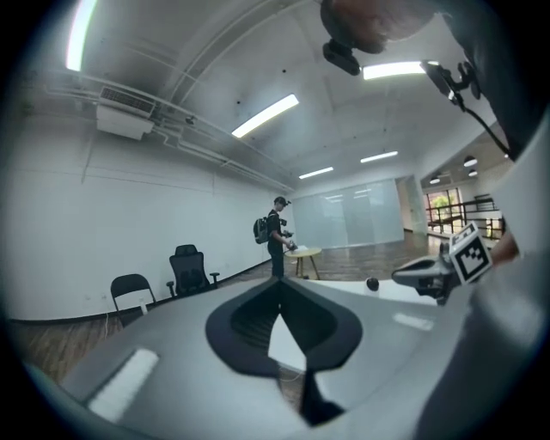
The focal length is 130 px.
From where the camera sits, does the small round table at pixel (302, 254) lie nearer than the point at (369, 180)?
Yes
From where the camera sits, does the point at (301, 243) lie nearer than the point at (386, 250)?
No
From where the camera sits, does the point at (217, 119) lie nearer than the point at (388, 188)?
Yes
distance from camera to the point at (234, 118) (m)?
2.15 meters
please estimate depth for the point at (220, 267)
(Unit: m)
2.55 meters
